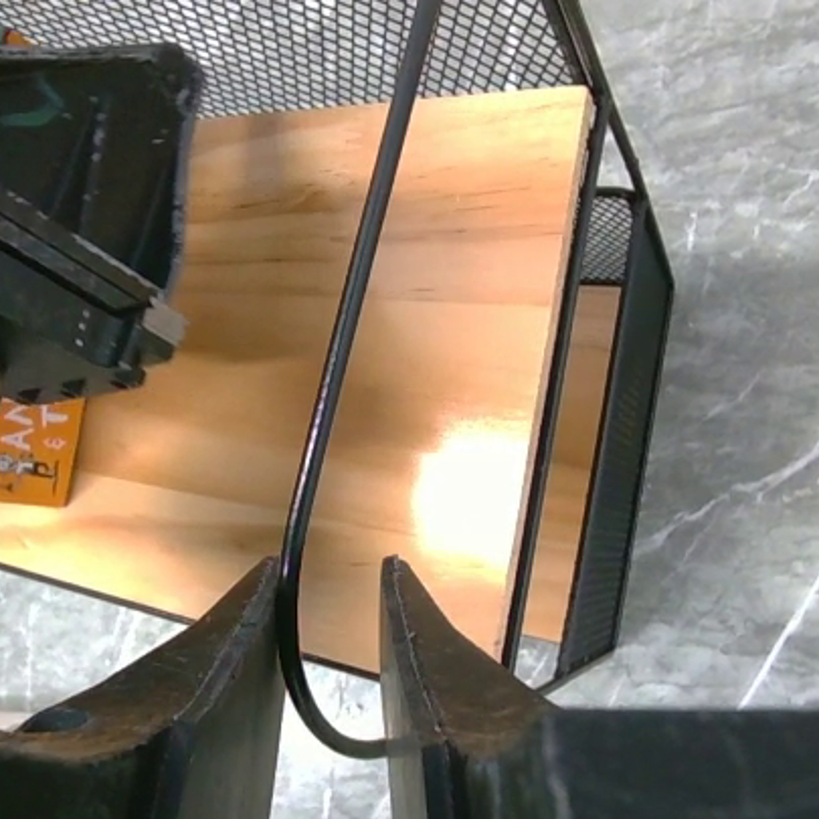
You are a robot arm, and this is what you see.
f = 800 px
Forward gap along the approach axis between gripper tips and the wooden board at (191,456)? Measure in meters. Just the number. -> 0.074
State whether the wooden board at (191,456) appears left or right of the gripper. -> left
